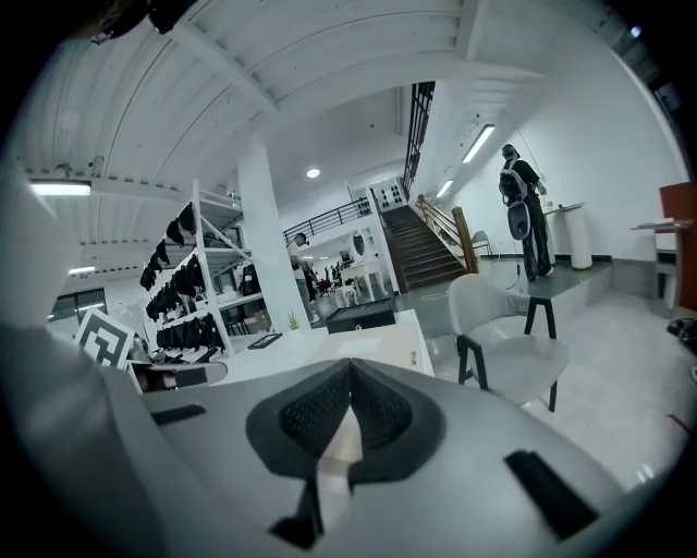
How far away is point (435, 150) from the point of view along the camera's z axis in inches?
102.95

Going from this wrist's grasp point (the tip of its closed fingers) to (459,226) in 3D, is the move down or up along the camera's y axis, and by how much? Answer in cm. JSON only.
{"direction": "up", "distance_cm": 105.9}

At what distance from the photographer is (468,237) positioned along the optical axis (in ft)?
8.61

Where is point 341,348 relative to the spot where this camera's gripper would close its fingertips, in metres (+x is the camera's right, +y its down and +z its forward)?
(-0.016, 0.101, 0.248)

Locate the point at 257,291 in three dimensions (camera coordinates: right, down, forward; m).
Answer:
(-0.882, 0.110, 1.421)

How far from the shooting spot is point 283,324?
1397 mm

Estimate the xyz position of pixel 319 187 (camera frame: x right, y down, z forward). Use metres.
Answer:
(-1.442, -4.150, 6.809)

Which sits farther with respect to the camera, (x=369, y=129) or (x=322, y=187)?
(x=322, y=187)

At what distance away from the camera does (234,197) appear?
1367 mm

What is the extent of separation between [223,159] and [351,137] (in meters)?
5.73

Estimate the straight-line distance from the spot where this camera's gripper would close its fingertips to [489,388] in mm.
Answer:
707

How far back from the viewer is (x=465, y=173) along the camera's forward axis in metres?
3.30

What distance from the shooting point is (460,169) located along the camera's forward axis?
340.8 cm

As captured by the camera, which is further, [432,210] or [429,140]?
[432,210]

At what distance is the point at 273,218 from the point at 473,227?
5009 mm

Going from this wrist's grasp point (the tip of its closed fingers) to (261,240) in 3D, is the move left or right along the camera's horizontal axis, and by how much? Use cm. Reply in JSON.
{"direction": "left", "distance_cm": 79.6}

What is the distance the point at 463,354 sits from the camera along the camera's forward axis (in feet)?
1.91

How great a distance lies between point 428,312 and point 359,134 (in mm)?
6884

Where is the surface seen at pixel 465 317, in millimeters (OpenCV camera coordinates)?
(572, 190, 721)

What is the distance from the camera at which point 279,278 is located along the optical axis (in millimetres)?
1418

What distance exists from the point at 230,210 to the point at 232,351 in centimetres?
128.4

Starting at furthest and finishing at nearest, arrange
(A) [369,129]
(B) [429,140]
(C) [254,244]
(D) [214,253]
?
(A) [369,129] → (B) [429,140] → (C) [254,244] → (D) [214,253]

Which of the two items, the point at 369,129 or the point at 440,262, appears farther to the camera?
the point at 369,129

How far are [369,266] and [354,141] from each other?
5.73 metres

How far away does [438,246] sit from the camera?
12.551ft

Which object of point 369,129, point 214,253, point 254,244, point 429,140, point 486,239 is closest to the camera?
point 214,253

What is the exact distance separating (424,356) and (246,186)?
187.1 cm
